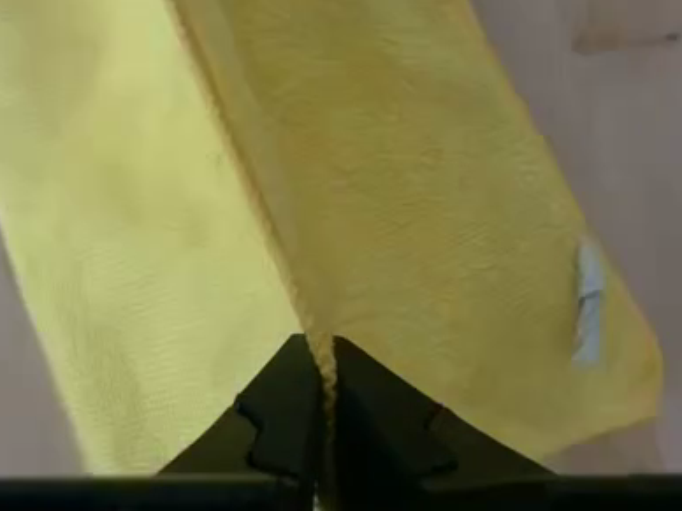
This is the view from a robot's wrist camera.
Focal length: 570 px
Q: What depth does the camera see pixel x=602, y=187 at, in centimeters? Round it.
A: 18
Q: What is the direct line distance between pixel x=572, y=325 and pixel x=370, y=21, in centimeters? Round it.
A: 11
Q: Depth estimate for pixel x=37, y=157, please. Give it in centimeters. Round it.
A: 17
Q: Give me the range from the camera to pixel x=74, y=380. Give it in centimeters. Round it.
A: 16
